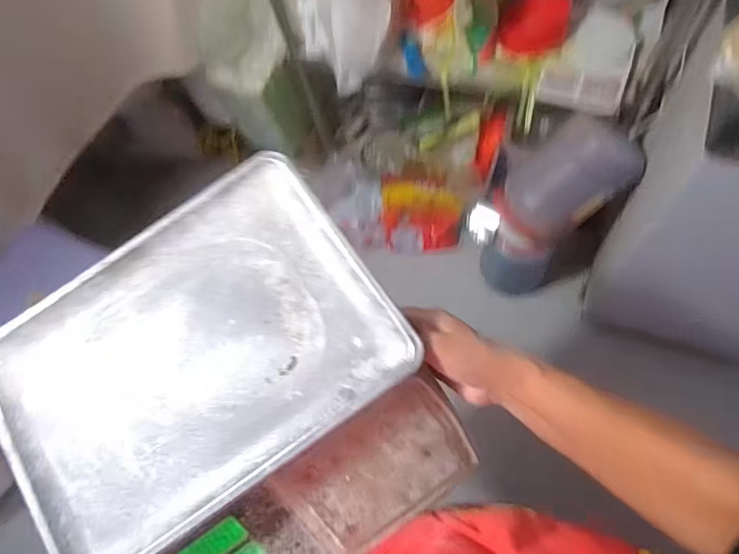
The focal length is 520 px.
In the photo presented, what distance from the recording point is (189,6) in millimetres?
1094

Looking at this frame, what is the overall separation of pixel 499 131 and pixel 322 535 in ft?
3.528

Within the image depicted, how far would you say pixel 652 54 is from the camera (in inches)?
36.64

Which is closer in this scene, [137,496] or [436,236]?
[137,496]

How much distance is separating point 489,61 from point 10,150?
3.471 feet

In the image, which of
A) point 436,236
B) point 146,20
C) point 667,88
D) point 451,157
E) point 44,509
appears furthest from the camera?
point 436,236

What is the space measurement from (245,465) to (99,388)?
6.05 inches

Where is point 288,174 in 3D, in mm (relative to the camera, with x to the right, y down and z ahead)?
(-75, -95, 477)

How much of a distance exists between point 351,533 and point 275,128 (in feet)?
3.413

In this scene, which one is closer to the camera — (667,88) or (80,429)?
(80,429)

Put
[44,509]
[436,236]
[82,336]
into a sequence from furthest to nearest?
[436,236], [82,336], [44,509]

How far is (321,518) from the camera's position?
0.447 metres

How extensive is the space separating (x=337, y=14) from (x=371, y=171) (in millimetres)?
436

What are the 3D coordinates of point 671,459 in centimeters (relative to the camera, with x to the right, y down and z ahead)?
(20.3, 12.4, 35.9)

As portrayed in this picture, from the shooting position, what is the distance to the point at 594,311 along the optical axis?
130.1 cm

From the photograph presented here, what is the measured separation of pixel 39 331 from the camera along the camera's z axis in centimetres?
46.4

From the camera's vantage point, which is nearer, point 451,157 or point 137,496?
point 137,496

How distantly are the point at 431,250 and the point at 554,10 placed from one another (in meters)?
0.652

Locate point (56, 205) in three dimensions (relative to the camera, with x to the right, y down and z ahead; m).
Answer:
(-0.855, -0.195, 1.394)

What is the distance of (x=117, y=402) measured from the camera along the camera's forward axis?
0.451m

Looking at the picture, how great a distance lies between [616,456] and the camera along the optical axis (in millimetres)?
390

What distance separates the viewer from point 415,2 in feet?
3.512

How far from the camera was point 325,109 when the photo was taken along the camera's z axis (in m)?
1.435
